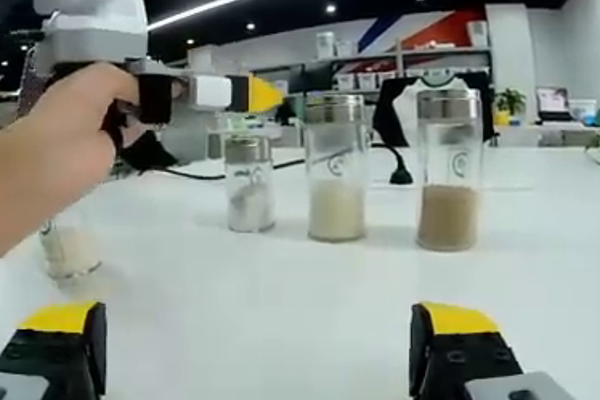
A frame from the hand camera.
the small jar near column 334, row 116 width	5 cm.
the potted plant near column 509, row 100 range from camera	234 cm.
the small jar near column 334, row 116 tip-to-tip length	12 cm.
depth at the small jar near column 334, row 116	26 cm.
